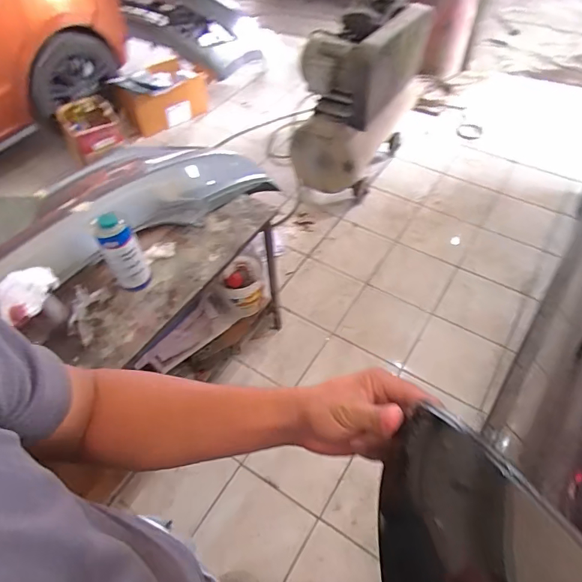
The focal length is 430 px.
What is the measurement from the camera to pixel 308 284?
6.808 ft

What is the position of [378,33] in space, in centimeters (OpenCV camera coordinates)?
(38.5, -113.7, 190.5)

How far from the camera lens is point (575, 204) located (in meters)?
2.467

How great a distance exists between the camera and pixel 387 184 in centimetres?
249.6

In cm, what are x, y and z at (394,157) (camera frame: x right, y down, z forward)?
(64.8, -83.5, 270.3)

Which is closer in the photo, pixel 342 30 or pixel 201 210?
pixel 201 210

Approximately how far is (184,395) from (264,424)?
0.277 ft

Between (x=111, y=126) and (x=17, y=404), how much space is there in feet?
8.234

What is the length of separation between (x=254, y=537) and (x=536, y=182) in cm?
241.3

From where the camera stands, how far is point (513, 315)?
6.115ft

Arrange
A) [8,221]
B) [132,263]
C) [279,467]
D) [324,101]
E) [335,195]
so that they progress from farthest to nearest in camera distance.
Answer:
[335,195], [324,101], [279,467], [8,221], [132,263]

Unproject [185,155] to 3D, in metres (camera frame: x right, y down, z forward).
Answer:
(-0.353, -0.454, 1.450)

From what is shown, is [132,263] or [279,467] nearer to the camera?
[132,263]

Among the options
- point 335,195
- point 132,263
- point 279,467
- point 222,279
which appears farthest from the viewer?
point 335,195

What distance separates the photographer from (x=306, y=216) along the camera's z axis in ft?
7.605

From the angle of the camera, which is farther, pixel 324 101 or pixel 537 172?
pixel 537 172

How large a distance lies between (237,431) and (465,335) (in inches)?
63.50

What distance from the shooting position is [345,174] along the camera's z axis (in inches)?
80.38

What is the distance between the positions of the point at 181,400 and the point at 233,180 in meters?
1.085

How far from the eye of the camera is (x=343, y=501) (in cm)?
140.3

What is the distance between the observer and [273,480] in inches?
57.52

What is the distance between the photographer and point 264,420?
0.397m

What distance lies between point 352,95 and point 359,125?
0.212 m
